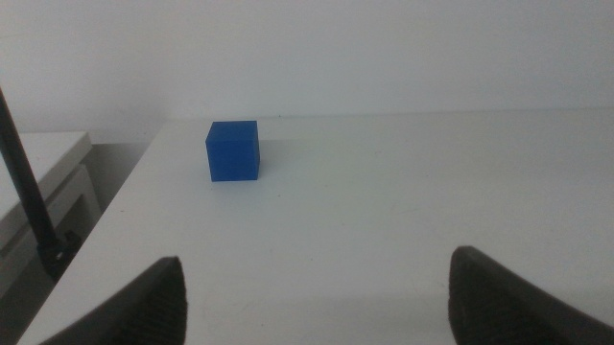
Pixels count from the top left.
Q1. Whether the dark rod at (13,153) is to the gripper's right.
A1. no

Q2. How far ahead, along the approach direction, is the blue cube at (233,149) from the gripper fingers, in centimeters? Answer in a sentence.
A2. Moving straight along its axis, the tool tip reaches the level of the blue cube at (233,149) after 34.8 centimeters.

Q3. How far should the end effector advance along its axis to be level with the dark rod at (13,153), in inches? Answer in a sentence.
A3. Only counting the approach direction, the dark rod at (13,153) is forward of the fingertip plane by 11.9 inches.

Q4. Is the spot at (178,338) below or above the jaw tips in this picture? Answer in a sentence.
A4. In the picture, the spot at (178,338) is below the jaw tips.

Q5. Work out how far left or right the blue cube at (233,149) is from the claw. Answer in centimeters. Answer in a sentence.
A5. The side offset from the fingertips to the blue cube at (233,149) works out to 8.3 centimeters to the left.

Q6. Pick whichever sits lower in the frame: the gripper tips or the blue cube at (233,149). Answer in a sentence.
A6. In the frame, the gripper tips appear lower than the blue cube at (233,149).

